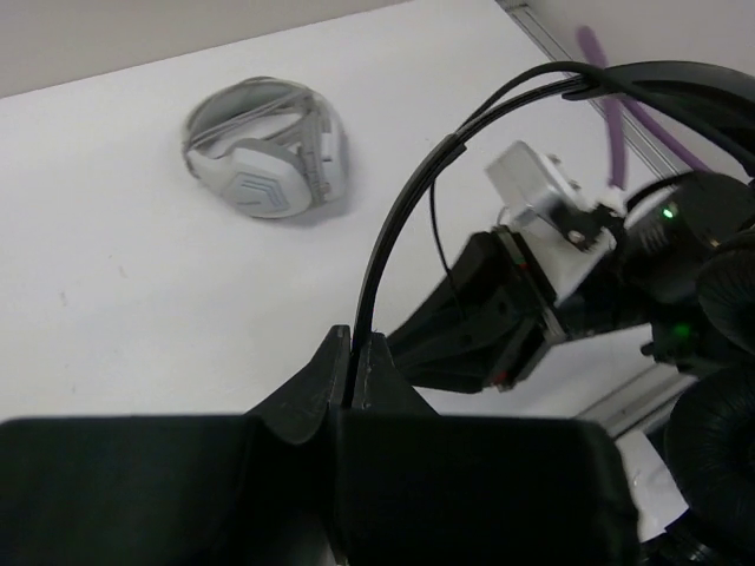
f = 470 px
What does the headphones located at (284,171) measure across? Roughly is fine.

~7 in.

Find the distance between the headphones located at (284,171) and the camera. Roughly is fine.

~20 in.

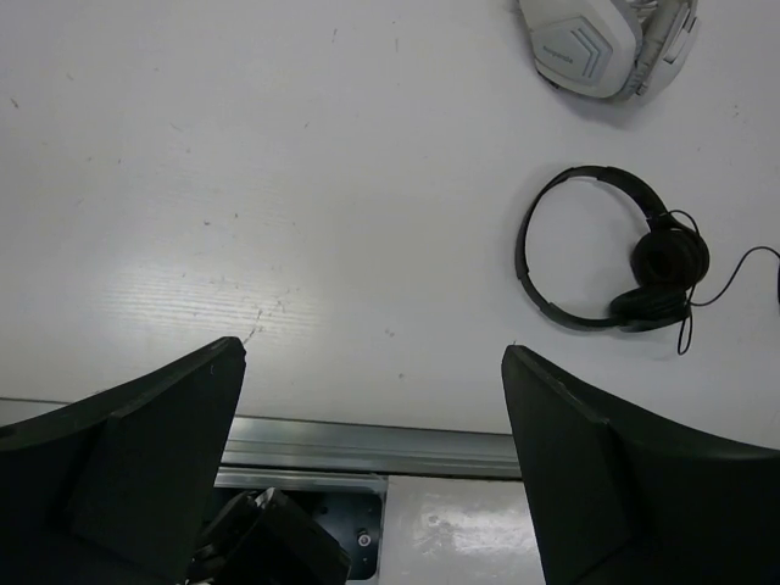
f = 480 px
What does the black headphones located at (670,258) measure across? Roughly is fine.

~7 in.

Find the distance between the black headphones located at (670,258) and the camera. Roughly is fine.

~18 in.

